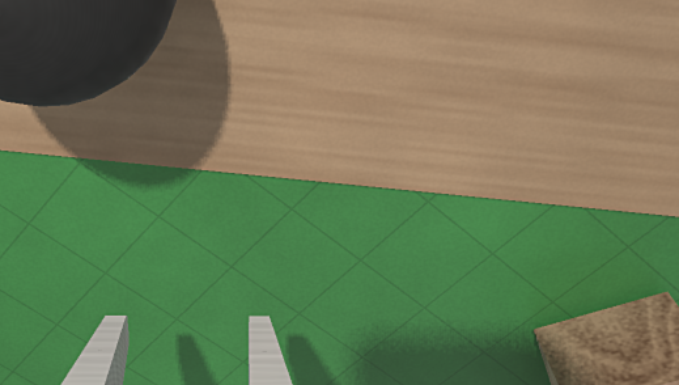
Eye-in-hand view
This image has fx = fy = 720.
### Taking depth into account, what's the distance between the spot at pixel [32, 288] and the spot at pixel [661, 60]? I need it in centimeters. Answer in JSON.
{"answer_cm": 14.5}

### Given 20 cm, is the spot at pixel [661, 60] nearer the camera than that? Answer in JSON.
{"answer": true}

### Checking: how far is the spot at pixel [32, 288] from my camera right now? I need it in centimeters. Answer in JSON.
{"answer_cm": 16.5}

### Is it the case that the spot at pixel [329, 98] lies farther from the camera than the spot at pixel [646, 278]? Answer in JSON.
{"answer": false}

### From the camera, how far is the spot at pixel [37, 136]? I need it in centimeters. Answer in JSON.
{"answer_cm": 14.4}

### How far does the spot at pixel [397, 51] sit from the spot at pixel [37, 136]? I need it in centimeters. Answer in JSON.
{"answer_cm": 7.6}

